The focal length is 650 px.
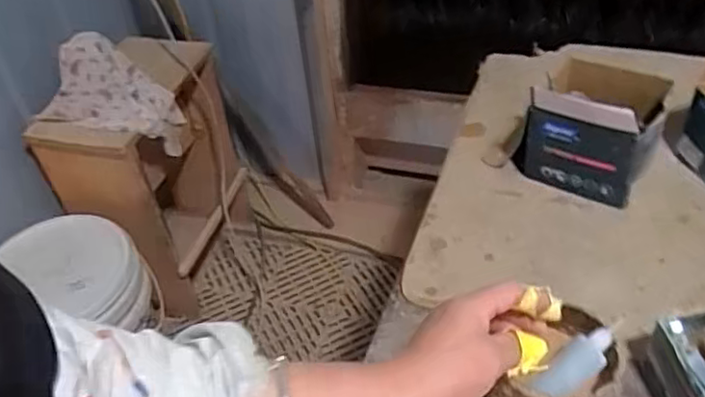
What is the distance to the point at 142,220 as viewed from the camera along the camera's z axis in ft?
5.150

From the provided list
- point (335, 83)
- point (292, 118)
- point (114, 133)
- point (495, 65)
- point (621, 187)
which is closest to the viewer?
point (621, 187)

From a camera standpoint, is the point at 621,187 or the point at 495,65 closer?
the point at 621,187

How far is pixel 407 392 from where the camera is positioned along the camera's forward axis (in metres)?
0.430

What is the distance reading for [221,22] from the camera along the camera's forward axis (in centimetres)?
201.7

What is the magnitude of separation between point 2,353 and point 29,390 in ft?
0.081

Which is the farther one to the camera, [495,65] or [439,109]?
[439,109]

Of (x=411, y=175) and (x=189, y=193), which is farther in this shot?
(x=411, y=175)

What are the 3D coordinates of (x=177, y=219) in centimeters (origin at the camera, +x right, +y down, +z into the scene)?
(-53.3, 6.2, 198.2)

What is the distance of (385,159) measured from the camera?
6.724 ft

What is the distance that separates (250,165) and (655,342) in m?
1.647

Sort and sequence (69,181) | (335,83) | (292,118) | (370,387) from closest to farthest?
(370,387), (69,181), (335,83), (292,118)

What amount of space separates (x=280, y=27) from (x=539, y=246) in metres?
1.255

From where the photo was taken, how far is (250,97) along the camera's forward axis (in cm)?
203.7

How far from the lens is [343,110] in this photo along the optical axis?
180.3 centimetres

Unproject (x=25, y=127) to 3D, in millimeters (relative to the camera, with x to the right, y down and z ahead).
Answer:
(-689, -149, 1363)

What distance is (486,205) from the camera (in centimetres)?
84.1

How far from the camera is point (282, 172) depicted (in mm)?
2077

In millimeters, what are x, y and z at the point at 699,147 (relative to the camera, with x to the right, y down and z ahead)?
(441, -64, 820)

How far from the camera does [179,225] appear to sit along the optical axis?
1991 mm

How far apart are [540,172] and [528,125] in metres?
0.067

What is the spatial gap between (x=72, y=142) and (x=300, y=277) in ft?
2.364

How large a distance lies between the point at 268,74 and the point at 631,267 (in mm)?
1420
